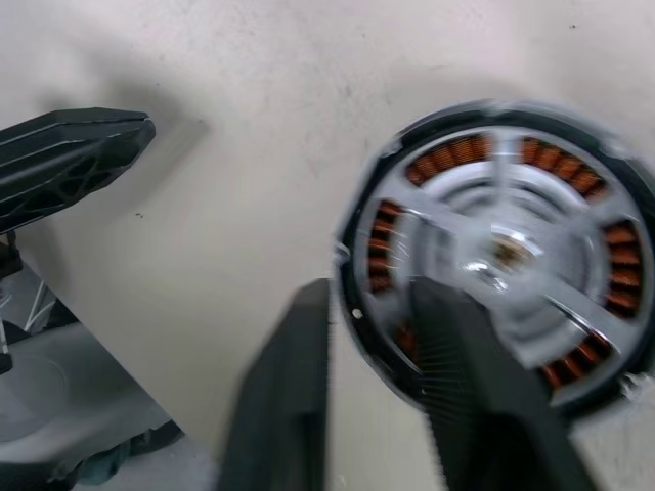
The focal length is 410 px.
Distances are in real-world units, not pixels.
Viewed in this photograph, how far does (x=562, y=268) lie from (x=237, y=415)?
0.08 meters

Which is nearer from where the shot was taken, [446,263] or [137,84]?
[446,263]

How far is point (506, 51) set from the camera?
0.14m

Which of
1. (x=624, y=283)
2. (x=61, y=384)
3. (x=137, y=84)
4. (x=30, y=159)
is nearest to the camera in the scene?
(x=624, y=283)

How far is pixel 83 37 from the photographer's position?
0.693 feet

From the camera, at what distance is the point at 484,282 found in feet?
0.32

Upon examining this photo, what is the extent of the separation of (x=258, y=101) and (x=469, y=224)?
11.2 centimetres

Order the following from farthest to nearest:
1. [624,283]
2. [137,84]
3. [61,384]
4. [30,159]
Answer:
1. [61,384]
2. [137,84]
3. [30,159]
4. [624,283]

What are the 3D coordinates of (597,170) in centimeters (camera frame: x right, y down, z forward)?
(6.2, -1.8, 9.3)

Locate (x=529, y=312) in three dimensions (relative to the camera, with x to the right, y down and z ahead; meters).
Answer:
(0.048, 0.015, 0.095)

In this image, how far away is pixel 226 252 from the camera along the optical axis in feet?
0.55

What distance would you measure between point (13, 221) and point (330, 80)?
0.435 ft

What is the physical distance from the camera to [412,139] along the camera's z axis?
0.345 ft

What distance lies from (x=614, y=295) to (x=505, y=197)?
32 millimetres

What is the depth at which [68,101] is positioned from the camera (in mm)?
208

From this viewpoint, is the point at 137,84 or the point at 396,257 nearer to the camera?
the point at 396,257

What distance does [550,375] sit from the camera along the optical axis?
94 mm

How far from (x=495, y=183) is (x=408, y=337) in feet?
0.14

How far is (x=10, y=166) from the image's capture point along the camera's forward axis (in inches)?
5.20

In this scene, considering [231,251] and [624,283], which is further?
[231,251]

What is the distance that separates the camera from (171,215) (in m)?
0.18

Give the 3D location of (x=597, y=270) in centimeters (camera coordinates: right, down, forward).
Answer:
(6.2, 0.5, 9.2)

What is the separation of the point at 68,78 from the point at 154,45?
0.184 ft
